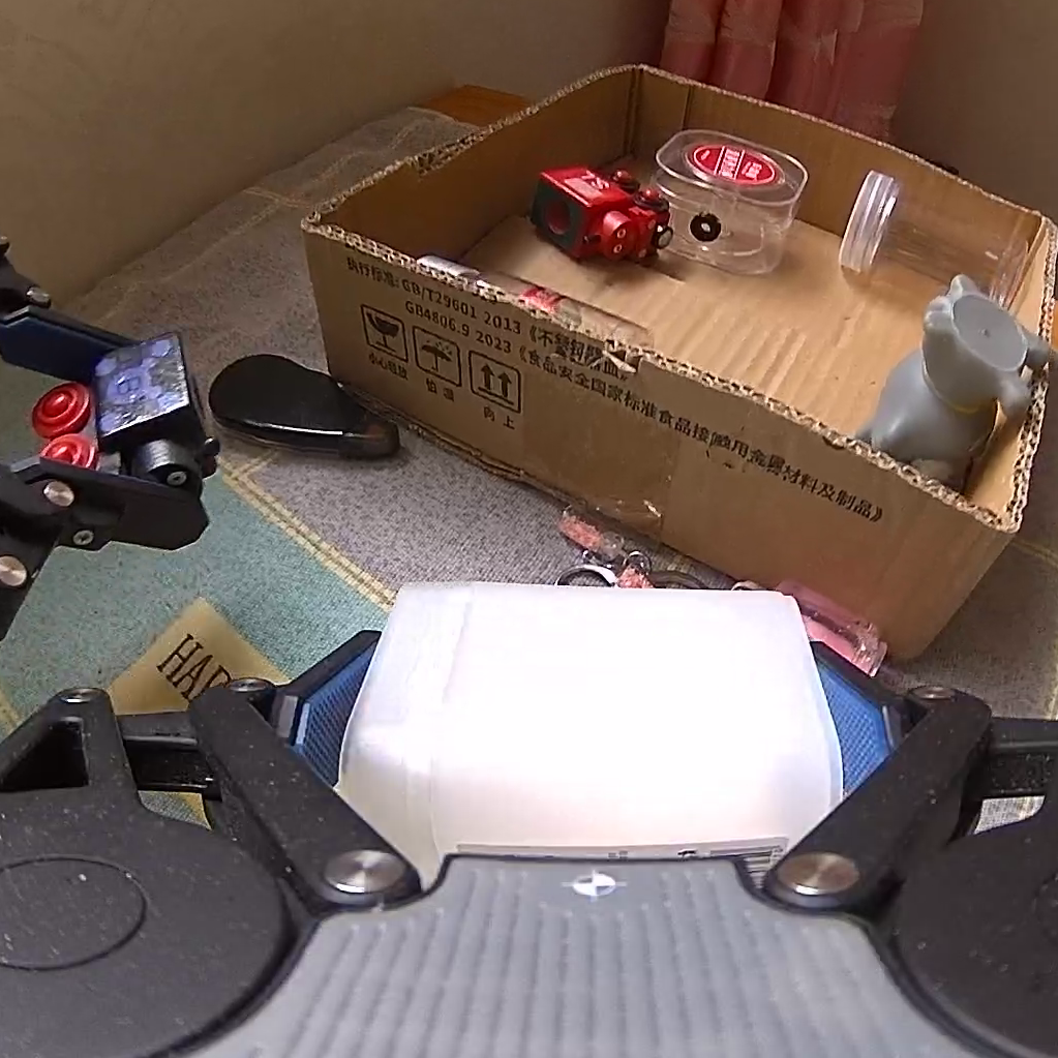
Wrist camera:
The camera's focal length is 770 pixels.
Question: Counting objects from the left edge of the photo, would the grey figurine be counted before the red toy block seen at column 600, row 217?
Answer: No.

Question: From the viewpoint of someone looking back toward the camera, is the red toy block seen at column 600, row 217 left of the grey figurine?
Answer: No.

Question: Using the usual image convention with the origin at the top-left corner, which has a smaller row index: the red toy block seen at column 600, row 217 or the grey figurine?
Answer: The red toy block.

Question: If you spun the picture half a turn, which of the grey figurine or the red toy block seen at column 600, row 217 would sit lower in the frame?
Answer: The red toy block.

